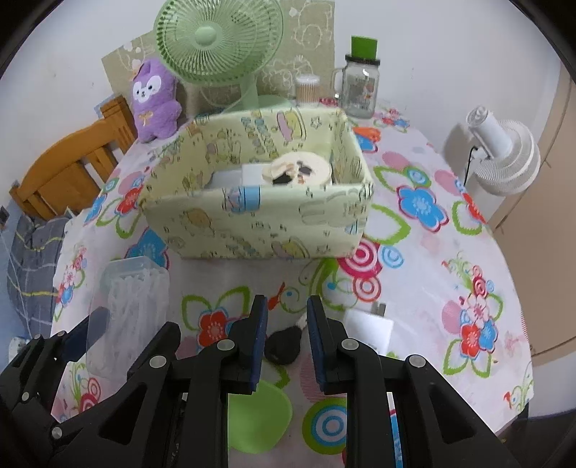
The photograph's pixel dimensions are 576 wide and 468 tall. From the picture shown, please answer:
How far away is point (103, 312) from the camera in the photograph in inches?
4.77

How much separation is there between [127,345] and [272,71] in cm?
58.7

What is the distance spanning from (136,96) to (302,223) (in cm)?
52.1

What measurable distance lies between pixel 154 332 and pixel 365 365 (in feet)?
0.41

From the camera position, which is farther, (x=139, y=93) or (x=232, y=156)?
(x=139, y=93)

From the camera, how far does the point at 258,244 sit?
20.1 centimetres

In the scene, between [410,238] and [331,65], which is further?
[331,65]

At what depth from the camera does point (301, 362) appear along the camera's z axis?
6.90 inches

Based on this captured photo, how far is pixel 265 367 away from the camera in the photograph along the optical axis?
175 millimetres

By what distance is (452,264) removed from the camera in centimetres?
21.1

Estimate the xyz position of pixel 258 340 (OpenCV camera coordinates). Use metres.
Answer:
(-0.011, 0.038, 0.085)

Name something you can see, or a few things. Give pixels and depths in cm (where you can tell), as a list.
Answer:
- round tin (300,171): 24.6 cm
- black-headed key (284,346): 17.6 cm
- green fan (216,40)
- glass jar (360,86)
- purple plush (152,101): 35.0 cm
- green dish (257,417): 14.4 cm

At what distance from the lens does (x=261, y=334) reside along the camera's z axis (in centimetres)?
9.1

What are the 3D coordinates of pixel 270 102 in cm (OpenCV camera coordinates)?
(-3.6, -32.1, 41.7)

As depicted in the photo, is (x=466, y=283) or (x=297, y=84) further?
(x=297, y=84)

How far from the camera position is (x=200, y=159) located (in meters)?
0.26

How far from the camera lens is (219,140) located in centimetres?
26.2

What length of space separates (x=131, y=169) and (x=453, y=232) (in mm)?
592
